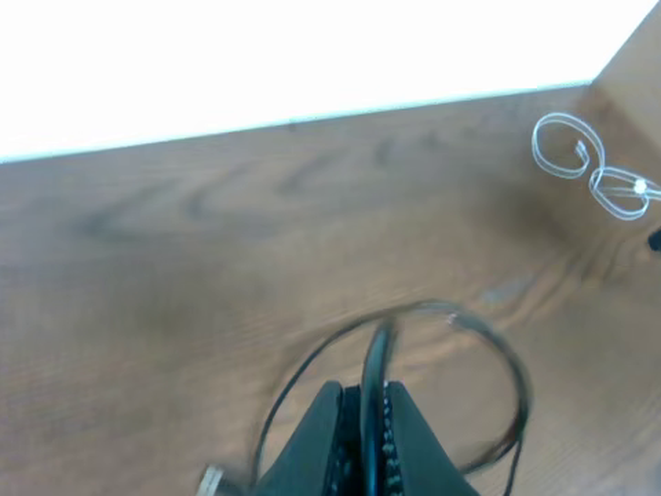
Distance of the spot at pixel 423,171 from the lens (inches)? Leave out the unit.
22.8
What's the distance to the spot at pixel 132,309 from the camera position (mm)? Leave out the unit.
396
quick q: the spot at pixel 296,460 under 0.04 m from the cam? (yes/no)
no
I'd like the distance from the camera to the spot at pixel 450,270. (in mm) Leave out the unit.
499
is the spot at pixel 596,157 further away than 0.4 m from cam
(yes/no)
yes
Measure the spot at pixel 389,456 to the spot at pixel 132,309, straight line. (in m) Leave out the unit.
0.373
